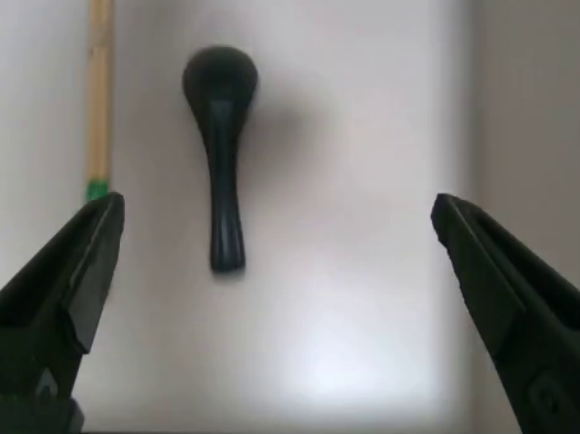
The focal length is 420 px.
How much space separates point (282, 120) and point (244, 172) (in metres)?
0.037

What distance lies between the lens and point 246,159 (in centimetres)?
23.6

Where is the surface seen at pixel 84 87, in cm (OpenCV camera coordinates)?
(-11.8, -7.5, 22.7)

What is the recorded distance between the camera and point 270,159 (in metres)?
0.234

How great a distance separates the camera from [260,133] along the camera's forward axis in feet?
0.776

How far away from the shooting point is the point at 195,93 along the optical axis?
0.226 metres

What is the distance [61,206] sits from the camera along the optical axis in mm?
227

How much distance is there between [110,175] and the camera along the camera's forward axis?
0.227 m

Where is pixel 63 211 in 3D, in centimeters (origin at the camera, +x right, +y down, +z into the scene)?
(-13.0, -0.3, 22.7)

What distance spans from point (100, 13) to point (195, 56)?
2.25 inches

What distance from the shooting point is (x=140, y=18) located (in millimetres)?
226

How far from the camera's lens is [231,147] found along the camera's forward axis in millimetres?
231

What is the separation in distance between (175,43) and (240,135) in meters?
0.064

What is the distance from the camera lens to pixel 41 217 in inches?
8.81

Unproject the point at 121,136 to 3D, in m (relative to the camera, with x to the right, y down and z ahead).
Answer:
(-0.096, -0.046, 0.228)
